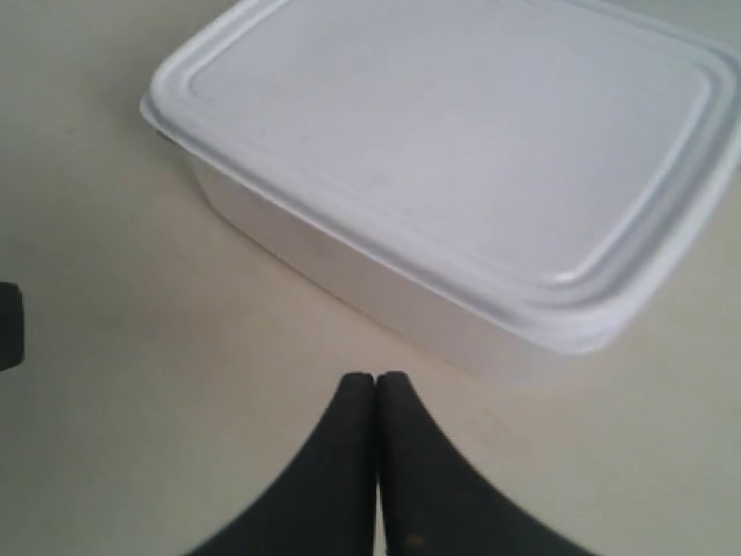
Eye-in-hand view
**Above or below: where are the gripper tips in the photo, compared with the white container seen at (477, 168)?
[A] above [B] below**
B

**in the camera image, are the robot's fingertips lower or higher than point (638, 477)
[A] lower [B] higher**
B

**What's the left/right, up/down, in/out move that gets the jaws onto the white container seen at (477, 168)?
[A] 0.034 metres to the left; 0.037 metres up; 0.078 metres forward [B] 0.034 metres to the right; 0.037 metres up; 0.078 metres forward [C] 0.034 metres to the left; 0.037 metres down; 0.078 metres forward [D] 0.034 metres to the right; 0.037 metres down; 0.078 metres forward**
B

